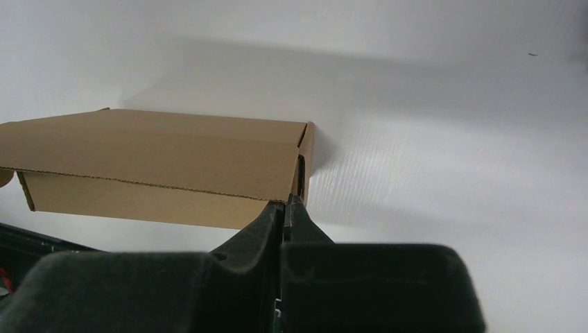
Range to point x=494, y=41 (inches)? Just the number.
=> 8.4
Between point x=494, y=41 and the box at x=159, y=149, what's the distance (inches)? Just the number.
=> 9.3
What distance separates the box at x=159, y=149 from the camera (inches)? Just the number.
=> 6.4
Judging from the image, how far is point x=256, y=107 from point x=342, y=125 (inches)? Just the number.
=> 2.9
